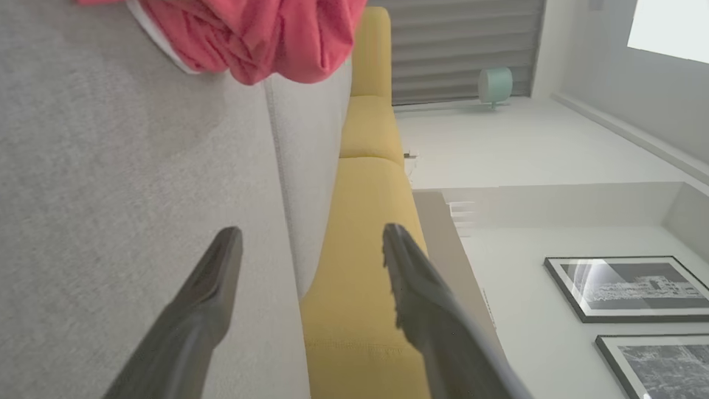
The range from the camera to the spot at 254,6 is 0.18 meters.
Measured from the camera, the spot at 675,102 is 2.42 meters away.
Looking at the spot at 437,46 and the spot at 44,151, what sits nearer the lens is the spot at 44,151.
Looking through the camera, the spot at 448,119 is about 3.26 meters away.
The camera is separated from the spot at 152,189 by 0.18 meters.
